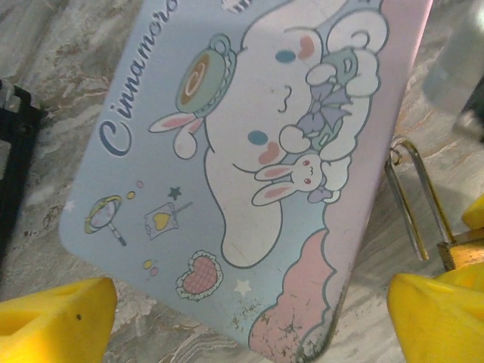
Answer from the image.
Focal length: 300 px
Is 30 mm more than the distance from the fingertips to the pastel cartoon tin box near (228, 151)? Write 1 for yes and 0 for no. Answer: 0
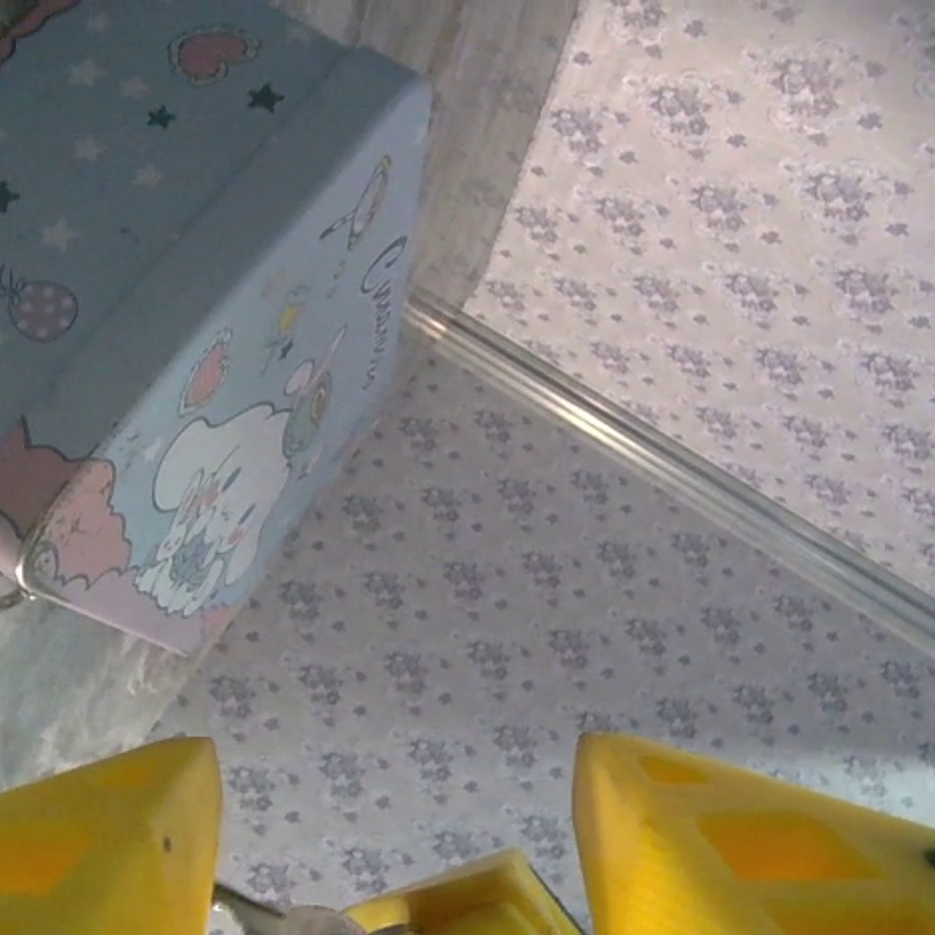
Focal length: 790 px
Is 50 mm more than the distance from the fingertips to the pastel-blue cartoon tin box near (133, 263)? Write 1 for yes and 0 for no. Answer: 0
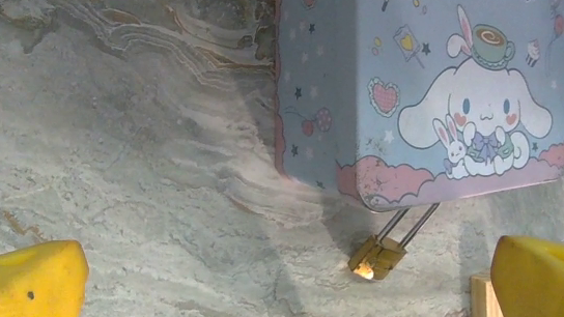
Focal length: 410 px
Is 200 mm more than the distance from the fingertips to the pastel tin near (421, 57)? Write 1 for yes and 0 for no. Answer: 1
